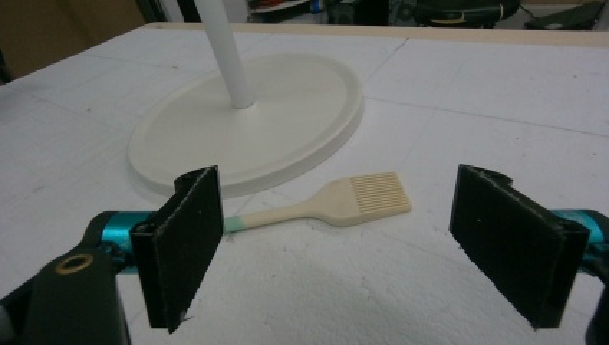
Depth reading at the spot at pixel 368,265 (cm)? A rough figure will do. 15
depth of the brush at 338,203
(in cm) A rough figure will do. 19
